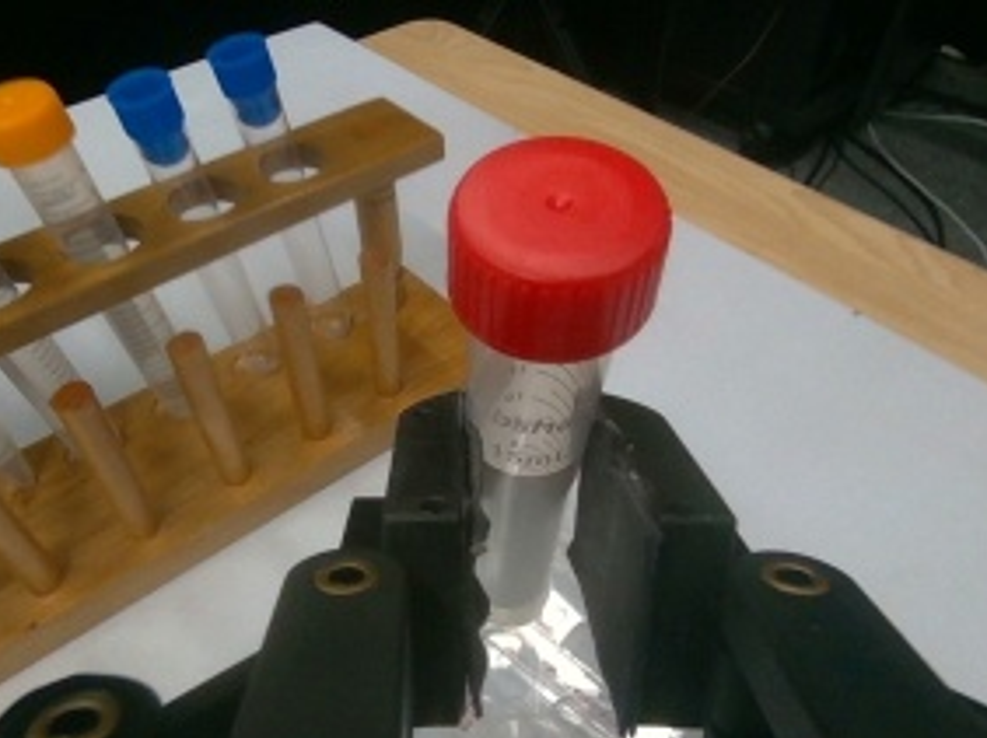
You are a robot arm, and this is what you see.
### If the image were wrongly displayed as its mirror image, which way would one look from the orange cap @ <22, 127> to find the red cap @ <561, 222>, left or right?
left

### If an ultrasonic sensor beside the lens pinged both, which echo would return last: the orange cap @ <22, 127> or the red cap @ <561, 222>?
the orange cap

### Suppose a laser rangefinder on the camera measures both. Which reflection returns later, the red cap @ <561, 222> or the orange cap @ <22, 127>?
the orange cap

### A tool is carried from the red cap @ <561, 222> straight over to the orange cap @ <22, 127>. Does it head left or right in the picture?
left

